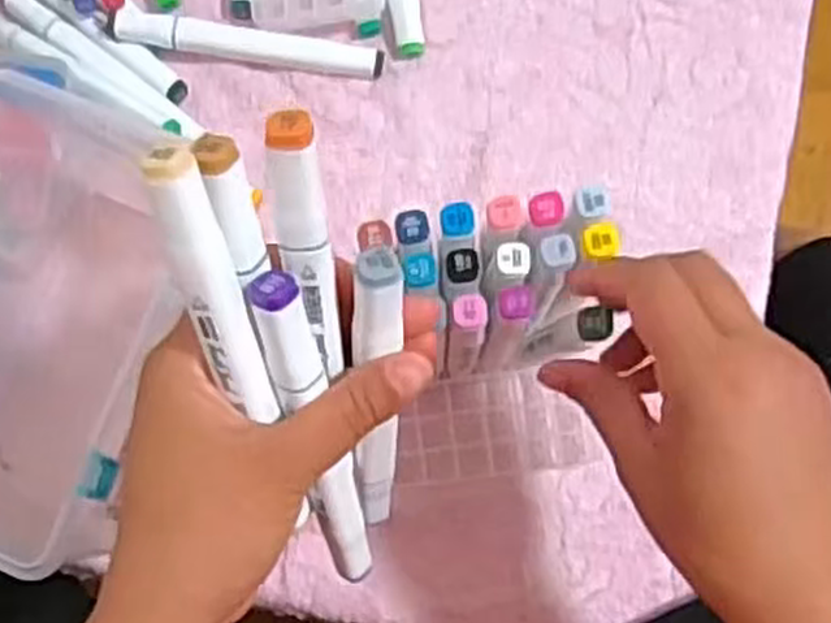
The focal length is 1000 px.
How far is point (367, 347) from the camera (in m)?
0.350
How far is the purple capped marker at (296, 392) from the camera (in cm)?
34.9
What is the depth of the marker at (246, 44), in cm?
55.6
